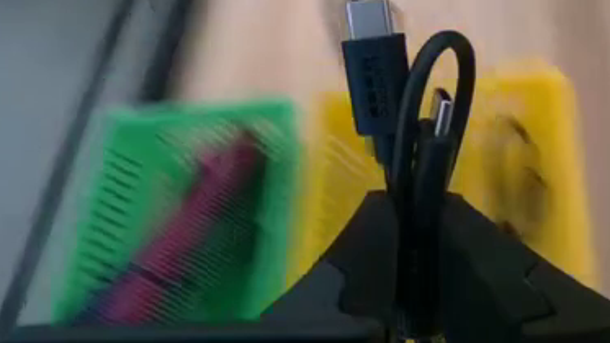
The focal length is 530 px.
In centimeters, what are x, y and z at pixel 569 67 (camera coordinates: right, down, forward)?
(14.2, -5.5, 26.5)

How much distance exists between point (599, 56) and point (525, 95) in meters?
0.076

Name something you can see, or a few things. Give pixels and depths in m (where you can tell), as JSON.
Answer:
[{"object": "short black USB cable", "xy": [404, 110]}, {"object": "plug", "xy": [368, 38], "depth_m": 0.100}]

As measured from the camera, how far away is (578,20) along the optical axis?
273 millimetres

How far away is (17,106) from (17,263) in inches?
21.12

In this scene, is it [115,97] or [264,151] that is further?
[115,97]

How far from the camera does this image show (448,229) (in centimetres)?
8.7

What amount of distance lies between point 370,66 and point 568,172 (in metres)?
0.129

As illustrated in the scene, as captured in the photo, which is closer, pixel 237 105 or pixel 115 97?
pixel 237 105

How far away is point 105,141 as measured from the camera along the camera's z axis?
29.8 cm

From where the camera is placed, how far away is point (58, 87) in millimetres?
1724

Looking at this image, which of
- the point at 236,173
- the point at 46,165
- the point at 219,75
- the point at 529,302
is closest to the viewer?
the point at 529,302

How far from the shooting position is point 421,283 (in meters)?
0.094

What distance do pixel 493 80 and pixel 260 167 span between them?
0.392 ft

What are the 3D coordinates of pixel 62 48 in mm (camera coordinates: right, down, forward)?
(-783, -407, 1800)

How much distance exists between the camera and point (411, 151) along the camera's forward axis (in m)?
0.100

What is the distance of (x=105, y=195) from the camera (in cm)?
29.9

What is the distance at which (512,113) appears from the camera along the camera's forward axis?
0.760 ft
